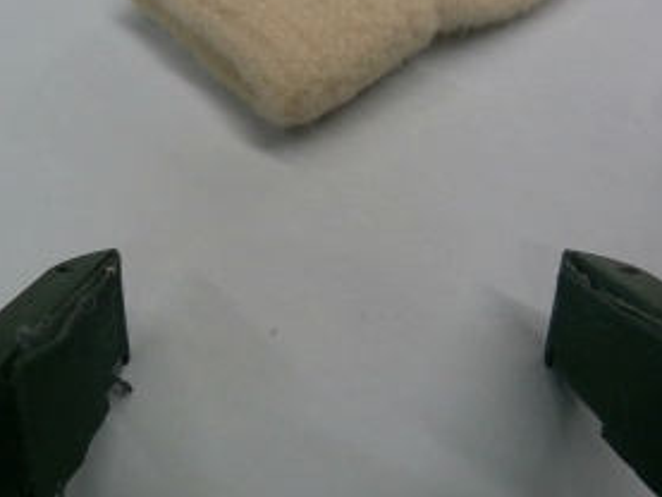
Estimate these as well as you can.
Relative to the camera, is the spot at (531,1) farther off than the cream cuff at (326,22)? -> Yes
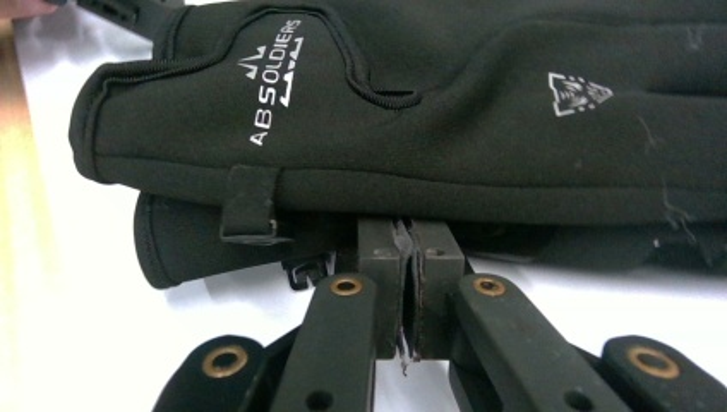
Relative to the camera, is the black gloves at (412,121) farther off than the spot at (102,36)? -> No
